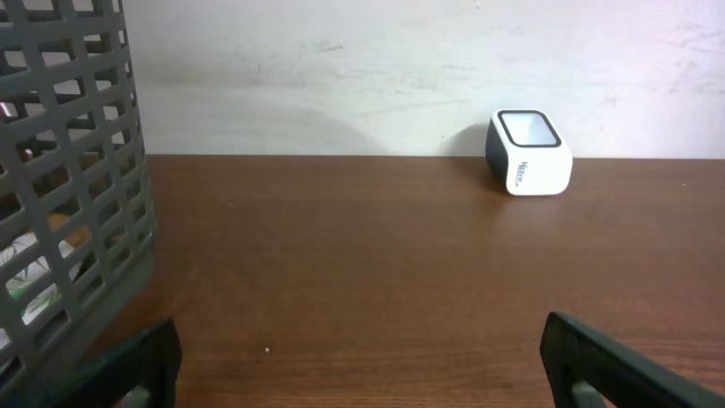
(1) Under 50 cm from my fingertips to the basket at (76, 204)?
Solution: Yes
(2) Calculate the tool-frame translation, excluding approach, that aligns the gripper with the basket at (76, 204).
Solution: 19.7 cm to the left, then 3.7 cm down
